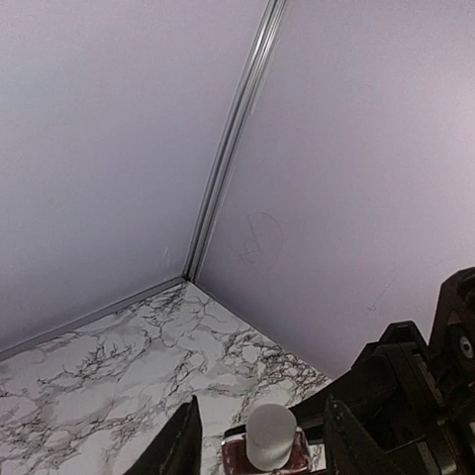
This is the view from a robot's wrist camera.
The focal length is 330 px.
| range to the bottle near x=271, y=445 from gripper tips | 1 cm |
